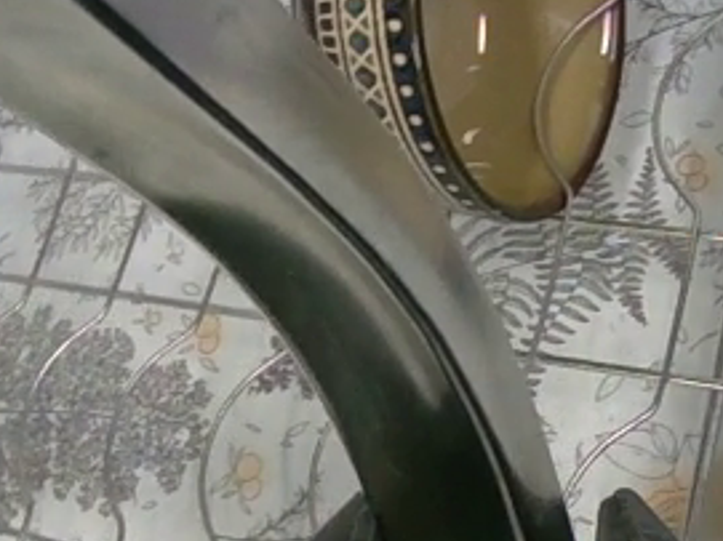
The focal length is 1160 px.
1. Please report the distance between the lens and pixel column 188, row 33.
78 mm
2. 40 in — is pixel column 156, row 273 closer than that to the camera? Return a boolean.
true
